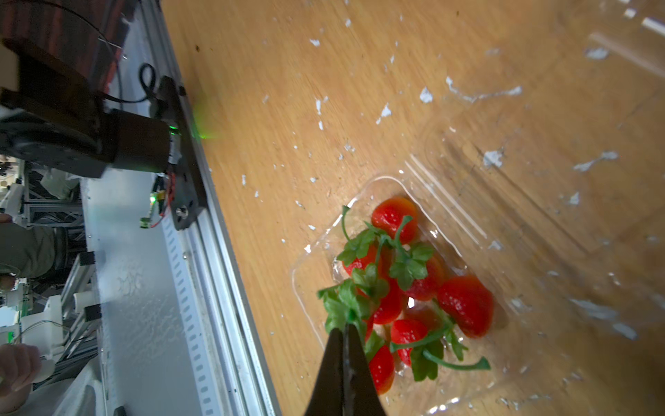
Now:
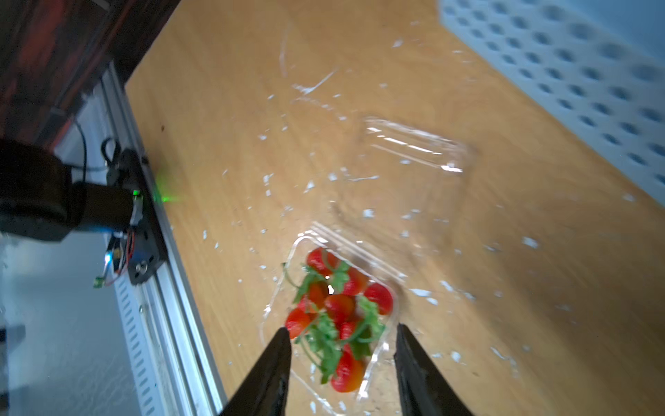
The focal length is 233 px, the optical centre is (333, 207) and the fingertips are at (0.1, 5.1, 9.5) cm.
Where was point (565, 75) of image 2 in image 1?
out of view
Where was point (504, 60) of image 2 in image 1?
out of view
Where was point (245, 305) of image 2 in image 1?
[288, 271]
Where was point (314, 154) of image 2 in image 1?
[395, 60]
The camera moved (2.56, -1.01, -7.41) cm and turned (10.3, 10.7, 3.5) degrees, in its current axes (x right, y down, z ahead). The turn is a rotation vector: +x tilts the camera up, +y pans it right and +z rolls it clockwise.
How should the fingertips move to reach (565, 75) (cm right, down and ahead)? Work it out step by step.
Match in image 1: out of view, so can't triangulate
Estimated depth ~ 12.3 cm
Right of the camera ~ 12.3 cm
Down from the camera ~ -6.5 cm
Offset = (right, down, depth) - fingertips = (12.3, -6.5, 12.3) - (0.1, 5.1, 9.5) = (12.2, -11.6, 2.8) cm
Between the fingers? no
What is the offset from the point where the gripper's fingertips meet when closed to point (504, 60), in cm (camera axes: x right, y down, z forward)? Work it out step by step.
Match in image 1: out of view, so can't triangulate
Estimated depth ~ 15.7 cm
Right of the camera ~ 11.6 cm
Down from the camera ~ -9.2 cm
Offset = (right, down, depth) - fingertips = (11.6, -9.2, 15.7) - (0.1, 5.1, 9.5) = (11.5, -14.3, 6.2) cm
Between the fingers? no
